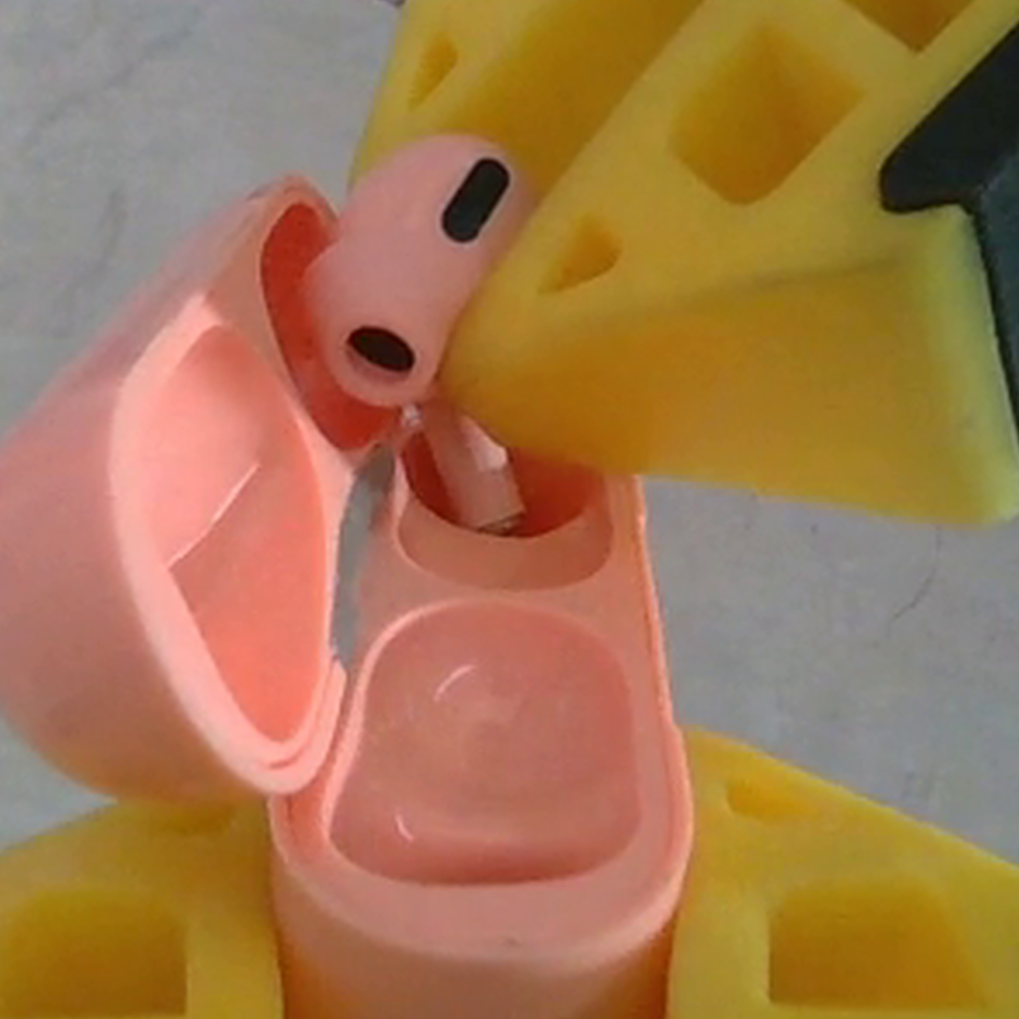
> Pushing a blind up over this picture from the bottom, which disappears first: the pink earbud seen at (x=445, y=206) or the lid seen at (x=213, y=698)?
The lid
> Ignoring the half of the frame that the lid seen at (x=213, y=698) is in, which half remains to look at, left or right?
Right
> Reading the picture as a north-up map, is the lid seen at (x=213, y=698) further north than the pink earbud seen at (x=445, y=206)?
No
